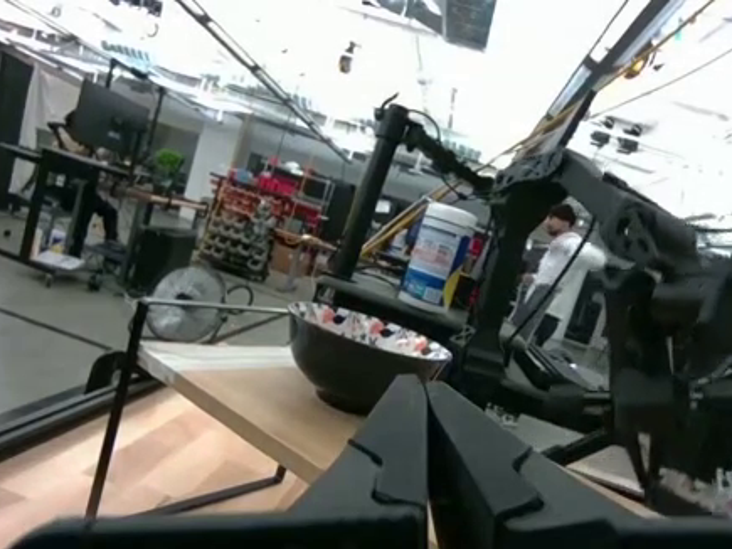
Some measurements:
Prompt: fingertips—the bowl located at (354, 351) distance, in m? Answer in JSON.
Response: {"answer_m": 0.240}

